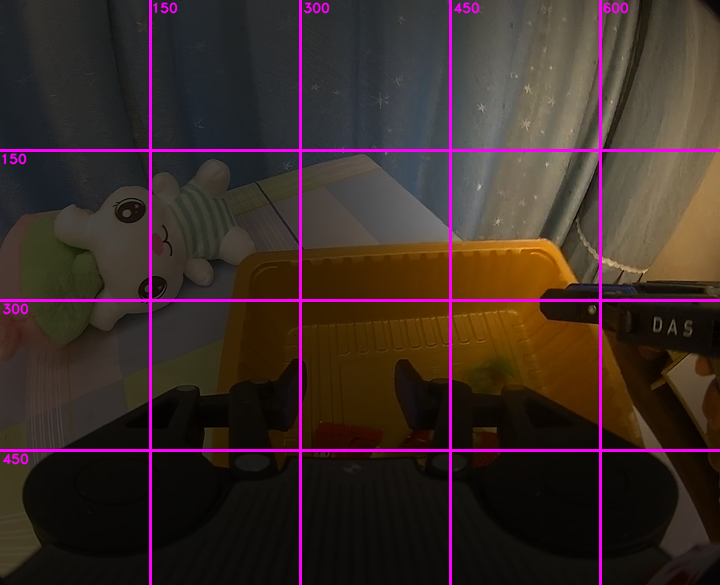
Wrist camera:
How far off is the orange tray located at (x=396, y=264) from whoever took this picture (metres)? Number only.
0.261

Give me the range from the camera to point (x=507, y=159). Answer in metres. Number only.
0.925

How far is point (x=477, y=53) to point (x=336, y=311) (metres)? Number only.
0.572

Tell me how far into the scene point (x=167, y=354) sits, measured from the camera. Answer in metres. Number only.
0.270

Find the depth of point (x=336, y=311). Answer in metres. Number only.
0.285

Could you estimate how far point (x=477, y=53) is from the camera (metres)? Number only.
0.498

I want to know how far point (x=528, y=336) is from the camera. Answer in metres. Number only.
0.277

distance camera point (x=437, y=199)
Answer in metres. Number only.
0.798

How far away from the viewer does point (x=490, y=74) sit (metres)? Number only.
0.514

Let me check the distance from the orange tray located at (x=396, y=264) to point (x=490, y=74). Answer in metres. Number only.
0.520

